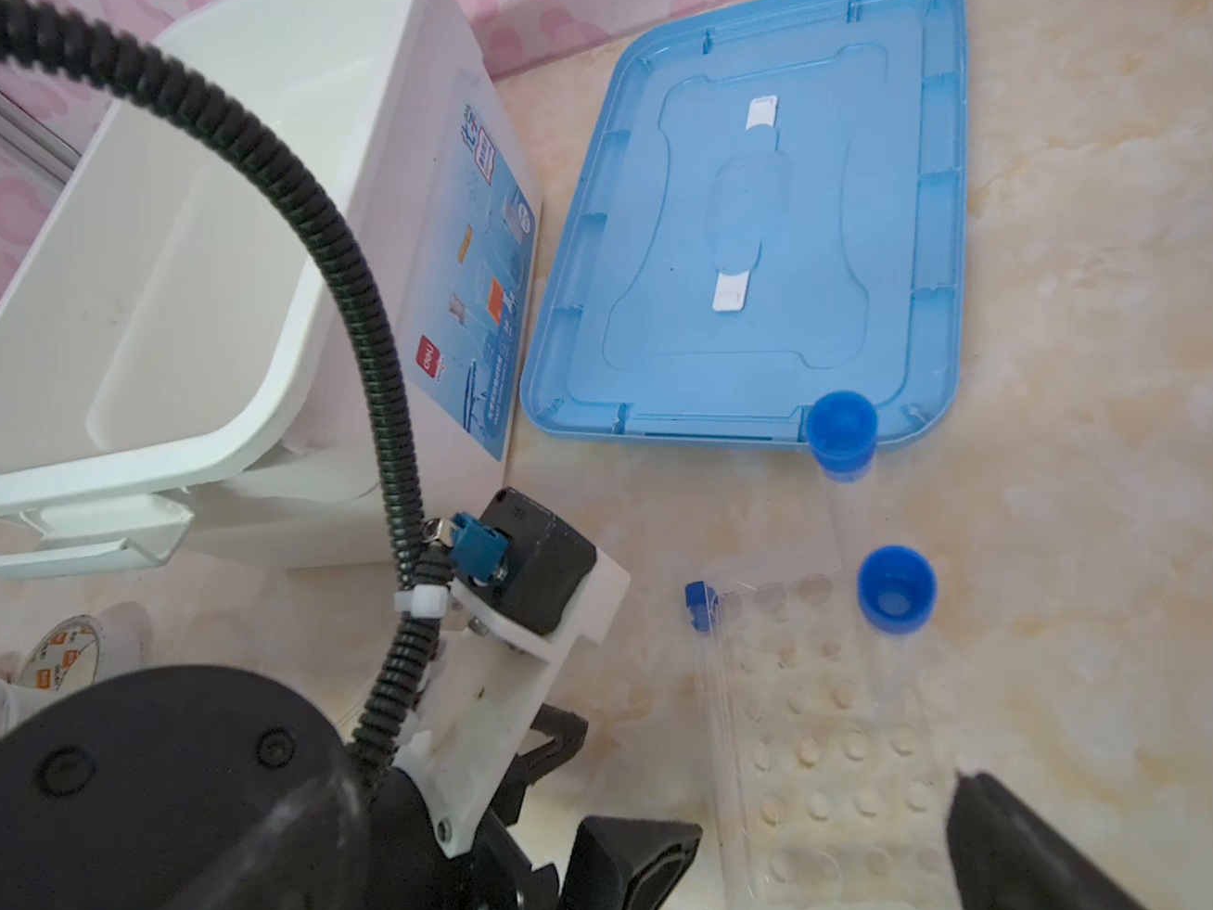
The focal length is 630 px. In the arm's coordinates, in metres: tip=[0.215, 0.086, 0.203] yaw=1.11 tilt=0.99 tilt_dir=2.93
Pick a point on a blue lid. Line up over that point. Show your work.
Blue lid: at (756, 278)
Where the gripper would land: (808, 805)
Gap right in the image ≈ 0.004 m
Gap up in the image ≈ 0.258 m
Image right, in the arm's axes = (cos(yaw), sin(yaw)) = (cos(1.11), sin(1.11)) = (0.445, 0.896)
Image up, in the arm's axes = (-sin(yaw), cos(yaw)) = (-0.896, 0.445)
Move = gap right × image right + gap up × image up = 0.004 × (0.445, 0.896) + 0.258 × (-0.896, 0.445) = (-0.229, 0.118) m
New position = tip + move = (0.215, 0.086) + (-0.229, 0.118) = (-0.014, 0.204) m
Distance to move = √((-0.229)² + 0.118²) = 0.258 m
Lined up before the move (within 0.02 m)? 0.258 ≥ 0.02, so no
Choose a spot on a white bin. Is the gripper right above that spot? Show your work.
White bin: at (150, 414)
Where the gripper would land: (808, 805)
Gap right in the image ≈ -0.346 m
Gap up in the image ≈ 0.196 m
Image right, in the arm's axes = (cos(yaw), sin(yaw)) = (cos(1.11), sin(1.11)) = (0.445, 0.896)
Image up, in the arm's axes = (-sin(yaw), cos(yaw)) = (-0.896, 0.445)
Move = gap right × image right + gap up × image up = -0.346 × (0.445, 0.896) + 0.196 × (-0.896, 0.445) = (-0.330, -0.223) m
New position = tip + move = (0.215, 0.086) + (-0.330, -0.223) = (-0.115, -0.137) m
Distance to move = √((-0.330)² + (-0.223)²) = 0.398 m
Lined up (within 0.02 m)? 0.398 ≥ 0.02, so no
